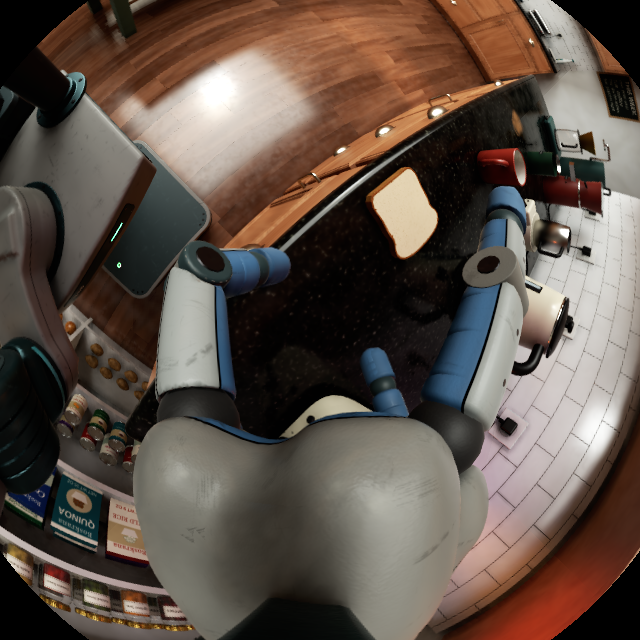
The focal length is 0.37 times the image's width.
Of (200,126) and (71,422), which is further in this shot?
(200,126)

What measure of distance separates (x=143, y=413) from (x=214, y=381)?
322 mm

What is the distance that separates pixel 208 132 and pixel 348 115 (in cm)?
76.6

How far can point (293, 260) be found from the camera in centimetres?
27.1

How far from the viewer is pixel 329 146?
1.03 m

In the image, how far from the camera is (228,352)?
0.06 meters

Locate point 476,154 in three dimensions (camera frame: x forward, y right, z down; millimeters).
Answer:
(325, 318, -336)

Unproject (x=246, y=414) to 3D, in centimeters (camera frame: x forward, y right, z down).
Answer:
(32.3, -10.9, 14.0)

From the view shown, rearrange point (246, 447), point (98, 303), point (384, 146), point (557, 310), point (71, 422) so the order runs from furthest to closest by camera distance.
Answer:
point (98, 303), point (71, 422), point (384, 146), point (557, 310), point (246, 447)

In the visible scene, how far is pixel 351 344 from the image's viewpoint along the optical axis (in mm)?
354

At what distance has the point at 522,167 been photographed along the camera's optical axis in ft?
0.93

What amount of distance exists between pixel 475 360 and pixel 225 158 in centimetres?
121.8

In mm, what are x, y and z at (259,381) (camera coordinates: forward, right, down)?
(311, -83, 84)

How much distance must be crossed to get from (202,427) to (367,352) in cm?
14.2

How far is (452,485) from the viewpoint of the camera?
2.8cm

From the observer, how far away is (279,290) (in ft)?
0.91

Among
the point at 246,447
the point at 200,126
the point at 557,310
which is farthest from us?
the point at 200,126

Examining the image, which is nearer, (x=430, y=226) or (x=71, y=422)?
(x=430, y=226)

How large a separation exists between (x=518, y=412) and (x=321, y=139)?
1416 millimetres

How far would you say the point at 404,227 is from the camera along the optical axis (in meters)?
0.30

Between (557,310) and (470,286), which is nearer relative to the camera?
(470,286)

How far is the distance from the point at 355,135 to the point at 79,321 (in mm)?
1752

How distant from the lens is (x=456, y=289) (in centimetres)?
42.2
